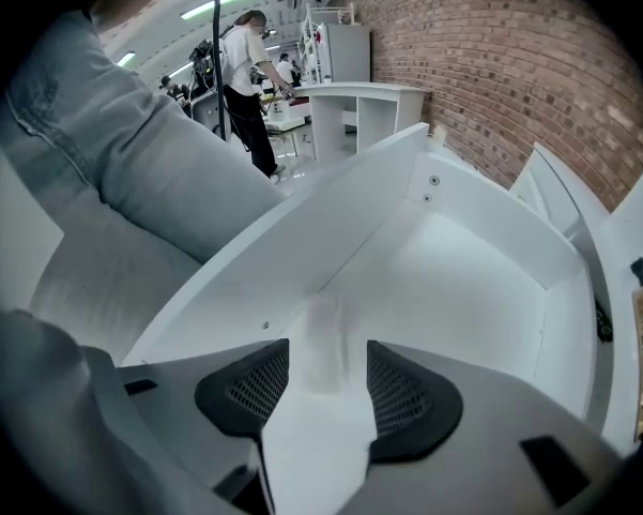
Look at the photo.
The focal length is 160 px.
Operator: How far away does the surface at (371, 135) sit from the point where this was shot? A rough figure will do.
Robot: 118 cm
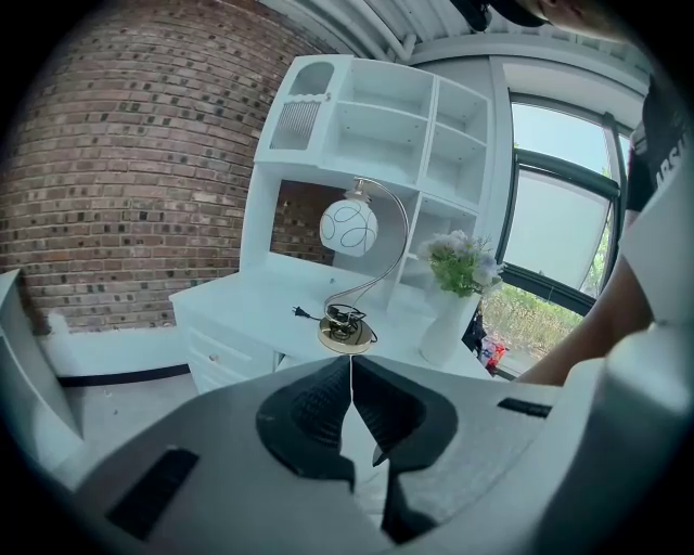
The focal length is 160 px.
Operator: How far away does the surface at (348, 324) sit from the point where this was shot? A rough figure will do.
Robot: 44 cm
